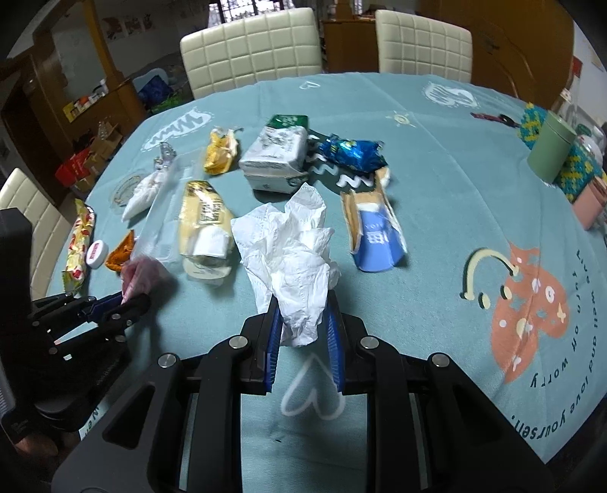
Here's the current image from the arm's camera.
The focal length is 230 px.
| 3D dist the spot at (x=129, y=89) to the spot at (x=343, y=256) | 2.431 metres |
| the spot at (x=130, y=152)-the spot at (x=268, y=59) closer to camera | the spot at (x=130, y=152) |
| proximity winner the spot at (x=334, y=53) vs the spot at (x=450, y=347) | the spot at (x=450, y=347) |
| depth reading for the spot at (x=336, y=108) | 0.342 metres |
| dist the spot at (x=268, y=59) to the spot at (x=336, y=108) | 0.378 metres |
